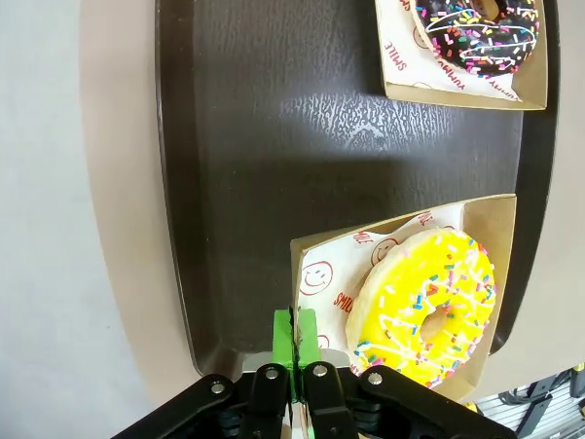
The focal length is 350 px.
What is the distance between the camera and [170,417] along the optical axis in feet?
0.254

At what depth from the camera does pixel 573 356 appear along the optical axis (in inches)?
13.51

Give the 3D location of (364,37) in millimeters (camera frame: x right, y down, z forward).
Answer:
(48, -121, 210)

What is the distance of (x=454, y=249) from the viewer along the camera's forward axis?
0.519 ft

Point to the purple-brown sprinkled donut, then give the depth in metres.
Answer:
[476,24], 0.170 metres

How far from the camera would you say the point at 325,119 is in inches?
9.00

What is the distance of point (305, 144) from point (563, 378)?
80.4cm

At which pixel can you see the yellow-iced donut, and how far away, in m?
(428, 310), 0.156 m

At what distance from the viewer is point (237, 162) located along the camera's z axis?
0.775 ft

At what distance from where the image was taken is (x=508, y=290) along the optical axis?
27.0cm

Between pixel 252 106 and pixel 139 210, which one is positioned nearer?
pixel 252 106

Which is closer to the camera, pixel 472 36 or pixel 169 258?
pixel 472 36

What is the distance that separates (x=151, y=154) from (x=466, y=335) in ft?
0.763

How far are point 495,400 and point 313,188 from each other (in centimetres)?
63.4

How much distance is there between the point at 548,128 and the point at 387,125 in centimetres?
13.4

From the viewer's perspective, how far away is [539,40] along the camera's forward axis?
18.1cm

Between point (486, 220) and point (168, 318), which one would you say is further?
point (168, 318)

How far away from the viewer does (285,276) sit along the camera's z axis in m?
0.268

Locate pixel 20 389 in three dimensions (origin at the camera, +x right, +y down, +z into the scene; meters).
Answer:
(-1.393, 0.871, 1.260)
